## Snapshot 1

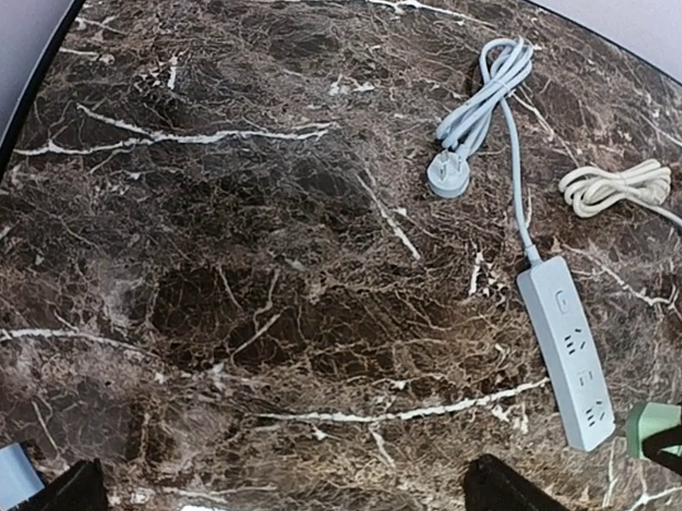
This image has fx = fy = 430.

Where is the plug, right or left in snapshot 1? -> right
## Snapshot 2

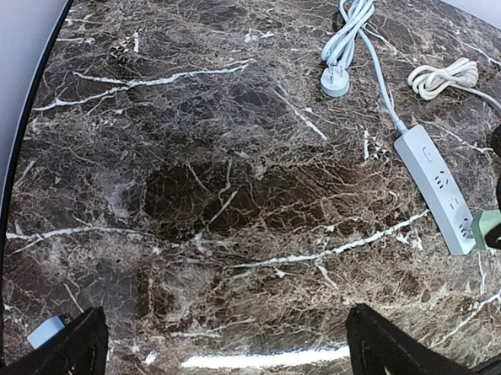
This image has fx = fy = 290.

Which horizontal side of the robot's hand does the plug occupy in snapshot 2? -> right
